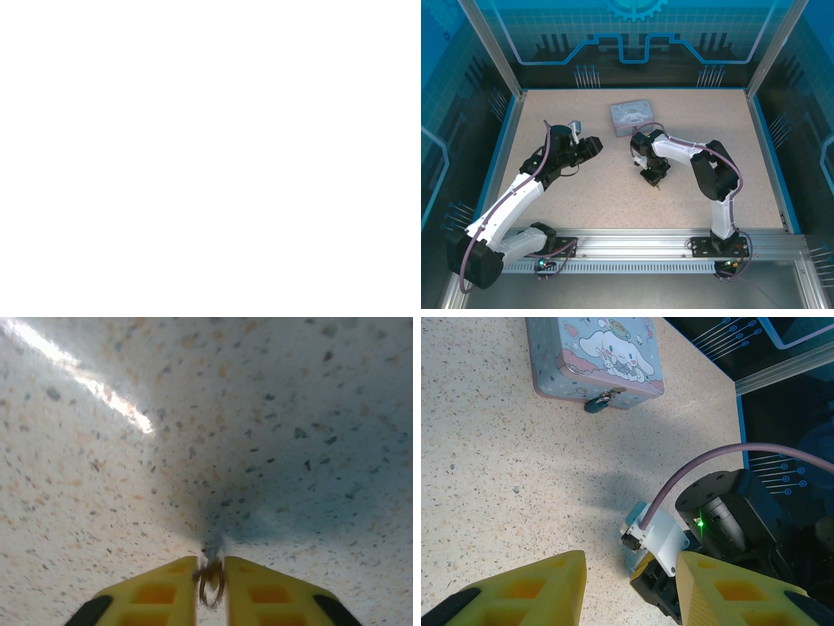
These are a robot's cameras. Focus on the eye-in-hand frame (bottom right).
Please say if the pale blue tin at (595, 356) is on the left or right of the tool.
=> It's left for the pale blue tin at (595, 356).
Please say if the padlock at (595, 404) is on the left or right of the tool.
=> It's left for the padlock at (595, 404).
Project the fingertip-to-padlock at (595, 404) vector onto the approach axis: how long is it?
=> It's 0.283 m.
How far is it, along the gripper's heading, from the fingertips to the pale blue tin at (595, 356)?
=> Roughly 0.250 m ahead of the tips.
